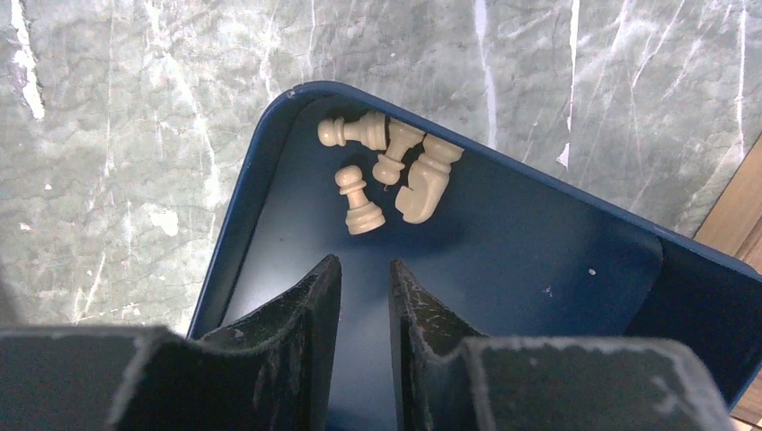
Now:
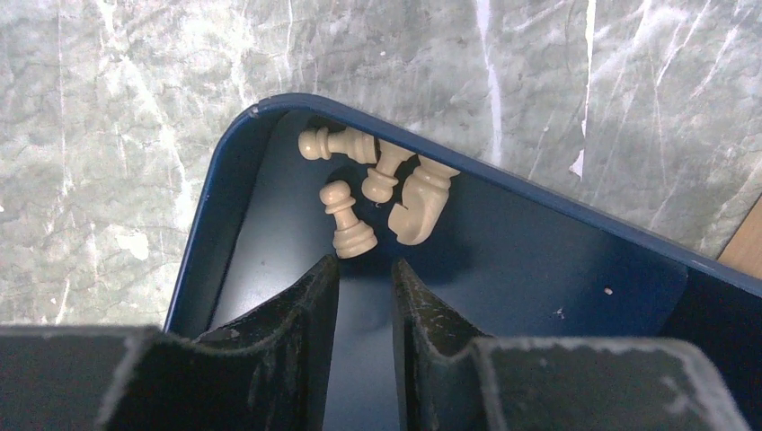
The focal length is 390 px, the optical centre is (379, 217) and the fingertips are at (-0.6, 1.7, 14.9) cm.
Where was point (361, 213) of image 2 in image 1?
[371, 195]
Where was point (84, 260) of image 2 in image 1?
[119, 235]
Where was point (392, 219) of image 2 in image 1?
[398, 200]
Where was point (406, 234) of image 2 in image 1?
[411, 213]
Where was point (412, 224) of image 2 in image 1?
[416, 203]
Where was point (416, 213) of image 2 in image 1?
[420, 194]
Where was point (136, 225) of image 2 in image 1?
[168, 204]
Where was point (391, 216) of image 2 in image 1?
[398, 197]
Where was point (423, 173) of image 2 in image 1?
[427, 159]
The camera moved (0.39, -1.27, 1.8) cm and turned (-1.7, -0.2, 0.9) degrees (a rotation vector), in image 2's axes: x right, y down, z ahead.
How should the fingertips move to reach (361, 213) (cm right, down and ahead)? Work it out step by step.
Same point in image 1: (371, 195)
Lens distortion: small
With the camera's turn undone = (371, 195) rotated by (1.7, 0.2, -0.9) degrees = (372, 183)
Parallax in y = 183 - 213 = -30 px
Pixels from centre = 183 - 217 = -34 px
Depth = (focal length * move down - pixels from centre * move ahead) / parallax = (390 * (-1.27) - (-34) * 1.8) / (-30) = (-495.3 - (-61.2)) / (-30) = -434.1 / (-30) = 14.5 cm
Right of the camera = (x - centre x) * depth / focal length = (361 - 379) * 14.5 / 390 = -0.7 cm
Down from the camera = (y - centre y) * depth / focal length = (213 - 217) * 14.5 / 390 = -0.1 cm
Offset = (right, down, depth) - fingertips = (-0.7, -0.1, 14.5) - (-0.6, 1.7, 14.9) = (-0.1, -1.8, -0.4) cm
Between the fingers? maybe
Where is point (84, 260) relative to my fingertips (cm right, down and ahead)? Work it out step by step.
Same point in image 1: (119, 235)
Lens distortion: small
With the camera's turn undone = (119, 235) rotated by (1.7, 0.2, -0.9) degrees = (121, 227)
Parallax in x = 121 - 84 = 37 px
Pixels from centre = 121 - 379 = -258 px
Depth = (focal length * move right - pixels from centre * move ahead) / parallax = (390 * 0.39 - (-258) * 1.8) / 37 = (152.1 - (-464.4)) / 37 = 616.5 / 37 = 16.7 cm
Right of the camera ~ -12.9 cm
Down from the camera ~ 1.9 cm
Offset = (right, down, depth) - fingertips = (-12.9, 1.9, 16.7) - (-0.6, 1.7, 14.9) = (-12.3, 0.2, 1.8) cm
Between the fingers? no
